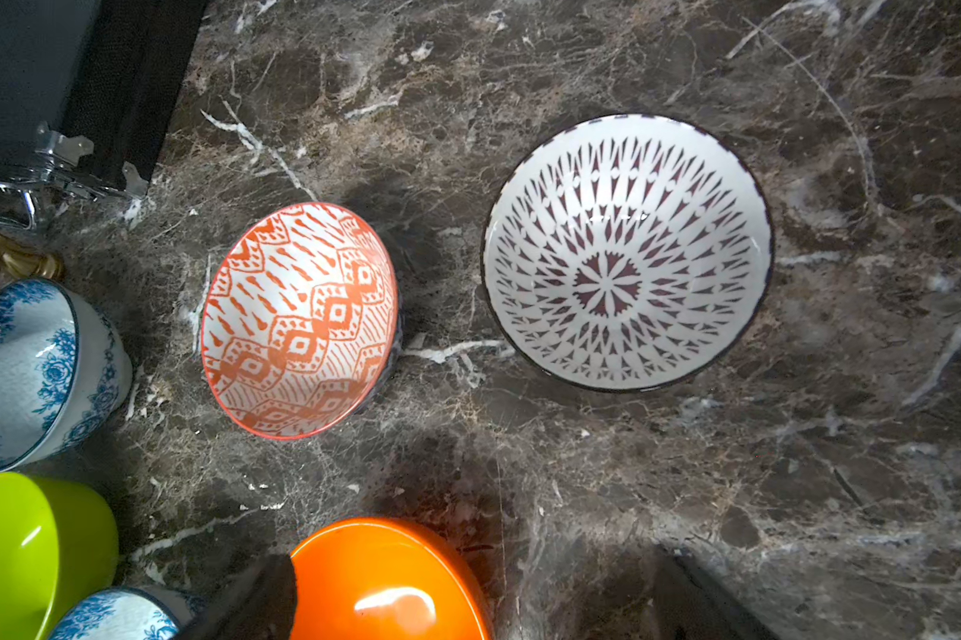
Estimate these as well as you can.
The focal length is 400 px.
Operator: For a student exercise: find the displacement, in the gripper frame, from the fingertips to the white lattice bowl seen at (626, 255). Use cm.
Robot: 8.1 centimeters to the right, 3.2 centimeters up and 14.6 centimeters forward
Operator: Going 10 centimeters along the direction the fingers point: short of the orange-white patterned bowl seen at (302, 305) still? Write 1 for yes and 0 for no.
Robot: 1
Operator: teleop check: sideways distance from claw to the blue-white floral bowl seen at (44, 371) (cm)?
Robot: 31.9 centimeters to the left
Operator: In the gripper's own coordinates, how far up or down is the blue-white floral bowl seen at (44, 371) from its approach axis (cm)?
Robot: 6.3 centimeters down
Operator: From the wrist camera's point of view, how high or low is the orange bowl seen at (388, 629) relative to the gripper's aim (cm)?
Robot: 13.3 centimeters down
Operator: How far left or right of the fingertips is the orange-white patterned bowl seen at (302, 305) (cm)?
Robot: 10.7 centimeters to the left
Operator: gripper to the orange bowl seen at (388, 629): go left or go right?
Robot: left
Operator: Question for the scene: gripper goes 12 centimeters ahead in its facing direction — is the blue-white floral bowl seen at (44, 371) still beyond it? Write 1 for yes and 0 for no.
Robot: 1
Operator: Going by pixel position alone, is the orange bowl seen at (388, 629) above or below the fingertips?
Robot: below
